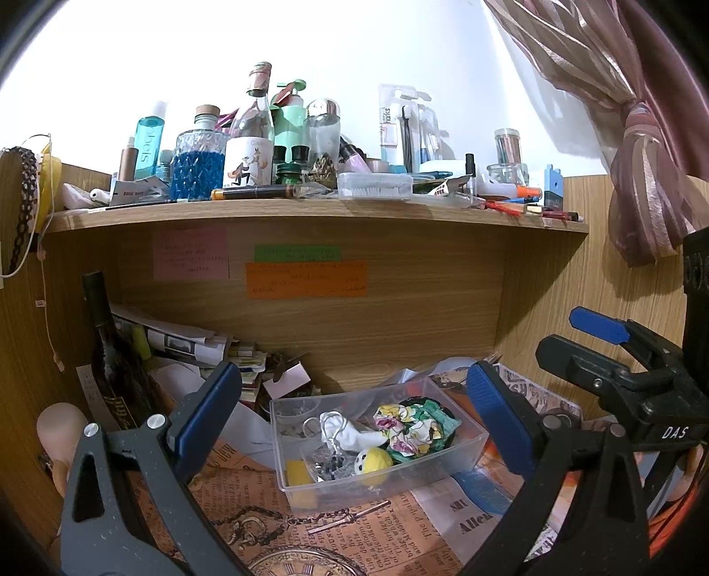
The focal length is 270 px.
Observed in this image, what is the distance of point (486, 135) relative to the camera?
47.9 centimetres

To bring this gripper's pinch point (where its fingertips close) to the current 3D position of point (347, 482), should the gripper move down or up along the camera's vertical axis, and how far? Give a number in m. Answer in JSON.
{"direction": "down", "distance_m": 0.162}

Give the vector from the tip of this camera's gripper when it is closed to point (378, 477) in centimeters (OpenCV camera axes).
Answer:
(2.6, 16.7, 10.5)

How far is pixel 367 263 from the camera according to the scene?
0.467 m

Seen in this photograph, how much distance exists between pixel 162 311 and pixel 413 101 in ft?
1.889

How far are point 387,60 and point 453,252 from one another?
419 millimetres

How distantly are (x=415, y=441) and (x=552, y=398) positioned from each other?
326mm

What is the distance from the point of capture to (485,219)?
10.23 inches

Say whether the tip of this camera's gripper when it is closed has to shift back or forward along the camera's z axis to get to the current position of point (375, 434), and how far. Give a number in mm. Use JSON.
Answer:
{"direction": "forward", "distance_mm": 168}

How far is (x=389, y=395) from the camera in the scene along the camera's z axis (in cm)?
41.7

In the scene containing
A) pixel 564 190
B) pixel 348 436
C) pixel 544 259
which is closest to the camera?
pixel 348 436

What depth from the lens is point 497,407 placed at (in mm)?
76

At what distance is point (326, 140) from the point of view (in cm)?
31.1

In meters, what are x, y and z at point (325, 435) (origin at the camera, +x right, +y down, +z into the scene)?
(-0.037, 0.190, 0.310)

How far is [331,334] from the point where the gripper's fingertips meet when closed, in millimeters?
356

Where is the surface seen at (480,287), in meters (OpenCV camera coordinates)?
(0.265, 0.002, 0.532)

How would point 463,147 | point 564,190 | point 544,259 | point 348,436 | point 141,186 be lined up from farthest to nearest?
point 463,147 > point 544,259 > point 564,190 > point 348,436 > point 141,186

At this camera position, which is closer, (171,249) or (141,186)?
(141,186)

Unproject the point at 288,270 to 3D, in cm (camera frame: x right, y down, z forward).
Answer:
(-10.8, -2.7, 43.9)

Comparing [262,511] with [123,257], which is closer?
[262,511]

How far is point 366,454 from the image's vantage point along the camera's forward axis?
26.8 centimetres

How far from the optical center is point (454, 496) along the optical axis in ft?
0.819

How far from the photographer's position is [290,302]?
1.478 feet

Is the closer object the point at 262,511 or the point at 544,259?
the point at 262,511

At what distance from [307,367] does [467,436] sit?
0.990ft

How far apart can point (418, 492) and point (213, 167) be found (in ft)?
1.441

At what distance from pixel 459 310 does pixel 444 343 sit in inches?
2.97
